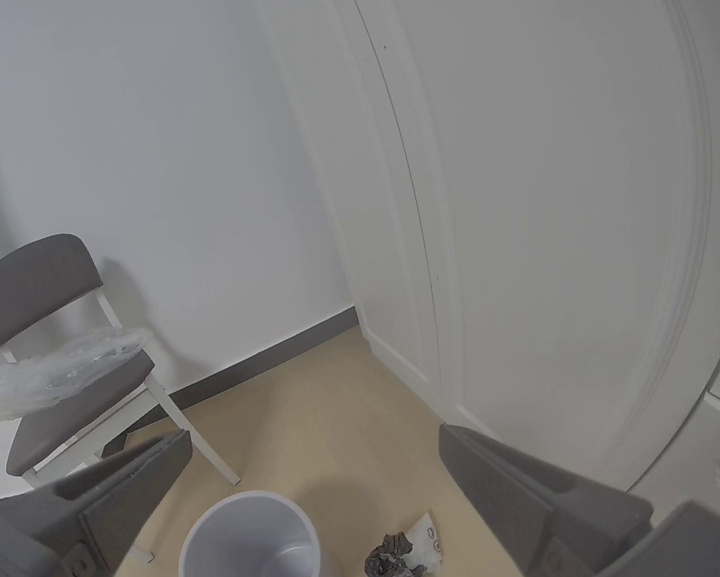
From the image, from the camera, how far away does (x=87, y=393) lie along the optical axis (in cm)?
32.8

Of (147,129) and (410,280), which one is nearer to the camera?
(410,280)

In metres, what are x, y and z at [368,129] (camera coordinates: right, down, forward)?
(0.021, -0.267, 0.424)

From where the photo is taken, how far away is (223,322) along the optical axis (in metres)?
0.887

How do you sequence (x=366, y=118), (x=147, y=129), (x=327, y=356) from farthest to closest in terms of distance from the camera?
(x=327, y=356), (x=147, y=129), (x=366, y=118)

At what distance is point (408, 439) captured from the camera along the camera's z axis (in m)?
0.644

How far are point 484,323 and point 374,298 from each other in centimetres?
36.3

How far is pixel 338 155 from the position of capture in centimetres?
54.5

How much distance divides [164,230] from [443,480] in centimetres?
103.9

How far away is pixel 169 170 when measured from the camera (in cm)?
67.2

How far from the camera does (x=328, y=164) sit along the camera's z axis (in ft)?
1.992

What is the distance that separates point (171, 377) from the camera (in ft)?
2.733

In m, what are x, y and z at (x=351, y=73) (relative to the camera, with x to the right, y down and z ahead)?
(0.000, -0.351, 0.376)

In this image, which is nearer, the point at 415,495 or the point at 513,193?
the point at 513,193

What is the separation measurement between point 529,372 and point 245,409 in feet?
2.846

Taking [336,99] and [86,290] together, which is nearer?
[336,99]

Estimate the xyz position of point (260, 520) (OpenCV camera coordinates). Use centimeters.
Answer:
(-16.3, 41.9, 36.8)

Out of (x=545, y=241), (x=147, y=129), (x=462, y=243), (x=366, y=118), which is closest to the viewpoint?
(x=545, y=241)

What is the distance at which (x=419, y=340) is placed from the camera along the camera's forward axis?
0.594 metres

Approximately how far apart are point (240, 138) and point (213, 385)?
0.916 meters

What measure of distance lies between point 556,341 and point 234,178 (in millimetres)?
907

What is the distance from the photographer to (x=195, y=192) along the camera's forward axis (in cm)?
73.1

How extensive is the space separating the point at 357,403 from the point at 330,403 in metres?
0.087
